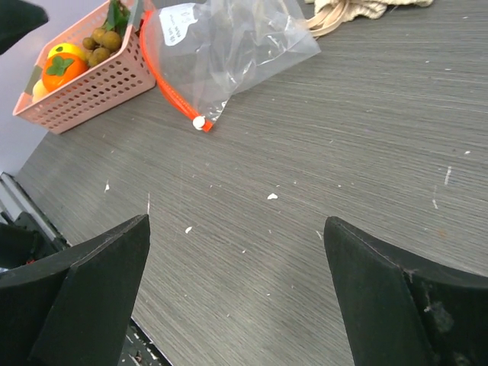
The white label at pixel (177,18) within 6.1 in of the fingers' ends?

No

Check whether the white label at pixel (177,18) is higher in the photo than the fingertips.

Yes

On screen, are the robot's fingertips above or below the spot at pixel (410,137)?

Below

